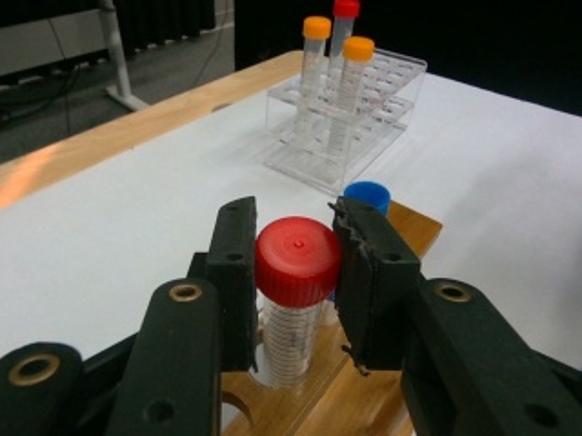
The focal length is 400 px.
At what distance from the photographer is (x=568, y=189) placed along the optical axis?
37.5 centimetres

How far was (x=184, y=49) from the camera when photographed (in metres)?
2.342

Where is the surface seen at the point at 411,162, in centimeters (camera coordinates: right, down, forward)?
(11.5, -5.3, 39.1)

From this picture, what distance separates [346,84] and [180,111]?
259 millimetres

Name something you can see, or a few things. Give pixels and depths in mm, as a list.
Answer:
- red-capped tube [295, 304]: 87 mm
- wooden rack [364, 400]: 196 mm

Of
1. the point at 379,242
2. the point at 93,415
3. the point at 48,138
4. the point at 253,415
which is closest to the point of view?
the point at 93,415

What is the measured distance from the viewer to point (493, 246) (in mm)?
311

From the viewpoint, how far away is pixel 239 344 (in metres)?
0.079

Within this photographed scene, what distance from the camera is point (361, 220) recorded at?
0.295ft

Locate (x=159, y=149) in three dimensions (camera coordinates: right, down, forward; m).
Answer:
(-0.129, -0.066, 0.375)

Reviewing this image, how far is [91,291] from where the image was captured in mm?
247

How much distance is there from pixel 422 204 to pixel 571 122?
0.269 metres

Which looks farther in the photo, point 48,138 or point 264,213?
point 48,138

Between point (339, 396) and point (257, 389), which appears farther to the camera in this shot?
point (339, 396)

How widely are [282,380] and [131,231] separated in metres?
0.207

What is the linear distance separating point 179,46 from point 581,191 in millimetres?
2458

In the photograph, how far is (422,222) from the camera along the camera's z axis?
0.632 feet

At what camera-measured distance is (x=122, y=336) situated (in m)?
0.225
